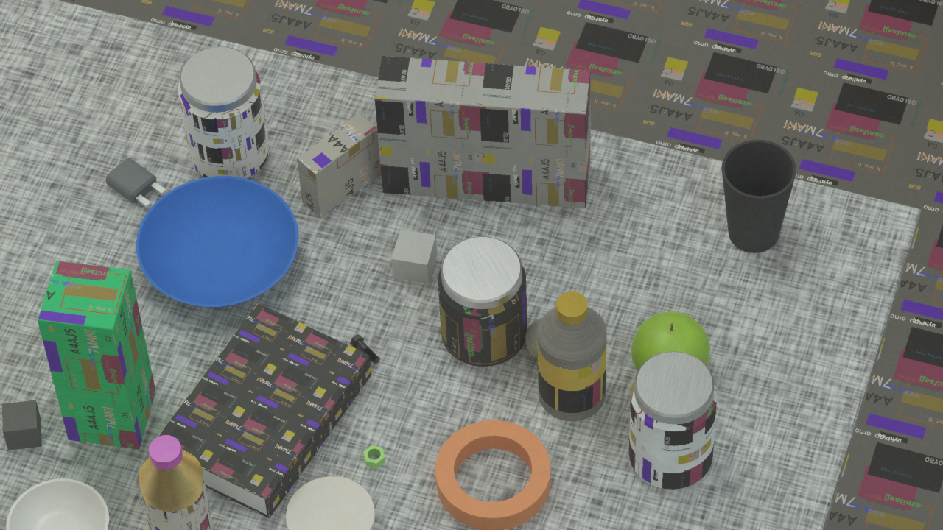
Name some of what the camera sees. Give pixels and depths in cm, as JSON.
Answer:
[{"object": "bolt", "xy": [364, 347], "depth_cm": 297.0}]

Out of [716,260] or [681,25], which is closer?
[716,260]

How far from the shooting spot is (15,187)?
311.6 centimetres

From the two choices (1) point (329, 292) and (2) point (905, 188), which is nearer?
(1) point (329, 292)

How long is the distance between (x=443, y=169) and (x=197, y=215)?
0.261 m

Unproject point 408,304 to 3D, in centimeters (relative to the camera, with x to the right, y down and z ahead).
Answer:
(-6.4, 4.0, 301.3)

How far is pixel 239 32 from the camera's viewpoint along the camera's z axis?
4.072 m

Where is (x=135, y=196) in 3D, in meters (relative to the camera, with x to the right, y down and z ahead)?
(-0.351, -0.072, 3.086)

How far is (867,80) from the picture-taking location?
3989 mm

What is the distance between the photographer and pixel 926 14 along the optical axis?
4.055 m

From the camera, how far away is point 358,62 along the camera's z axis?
4.034 metres

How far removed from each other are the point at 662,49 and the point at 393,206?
1.031 m

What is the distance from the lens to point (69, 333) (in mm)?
2767

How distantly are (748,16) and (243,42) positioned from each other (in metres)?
0.695

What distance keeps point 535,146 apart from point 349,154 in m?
0.195

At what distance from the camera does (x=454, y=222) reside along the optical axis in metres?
3.072

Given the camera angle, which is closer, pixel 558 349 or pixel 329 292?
pixel 558 349

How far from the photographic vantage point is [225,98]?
3008 millimetres
